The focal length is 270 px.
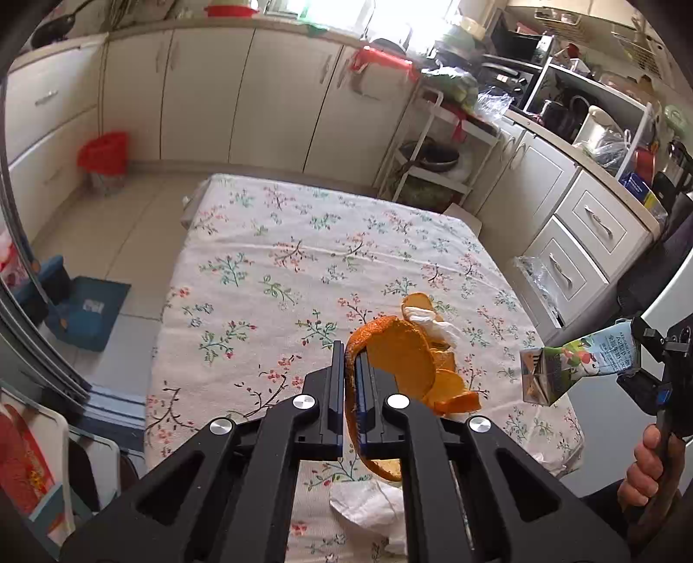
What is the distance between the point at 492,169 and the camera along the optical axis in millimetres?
984

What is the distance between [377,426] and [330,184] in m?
1.286

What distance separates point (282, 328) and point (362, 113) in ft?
3.659

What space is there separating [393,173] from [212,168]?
2.809 feet

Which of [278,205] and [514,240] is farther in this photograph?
[514,240]

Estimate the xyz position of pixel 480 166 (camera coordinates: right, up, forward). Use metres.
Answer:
(0.630, 0.533, 1.036)

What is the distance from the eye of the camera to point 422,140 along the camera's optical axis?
92.4cm

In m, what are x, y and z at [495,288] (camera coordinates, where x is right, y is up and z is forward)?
(0.249, -0.011, 0.390)

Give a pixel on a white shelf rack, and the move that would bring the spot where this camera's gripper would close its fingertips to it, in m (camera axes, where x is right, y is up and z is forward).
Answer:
[439, 178], offset (0.408, 0.479, 0.909)

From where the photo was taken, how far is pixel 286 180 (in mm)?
1160

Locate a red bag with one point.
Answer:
[104, 160]

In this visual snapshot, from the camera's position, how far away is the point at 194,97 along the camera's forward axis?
802 mm

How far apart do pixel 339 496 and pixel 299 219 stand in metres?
0.316

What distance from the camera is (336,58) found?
2.644 ft

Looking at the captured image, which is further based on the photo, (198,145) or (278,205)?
(198,145)

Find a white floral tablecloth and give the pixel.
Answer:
[277,269]

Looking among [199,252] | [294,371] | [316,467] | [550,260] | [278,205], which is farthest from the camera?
[550,260]

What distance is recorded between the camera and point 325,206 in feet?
1.271

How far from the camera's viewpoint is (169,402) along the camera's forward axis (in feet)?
0.486

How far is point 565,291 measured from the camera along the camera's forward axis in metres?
0.661
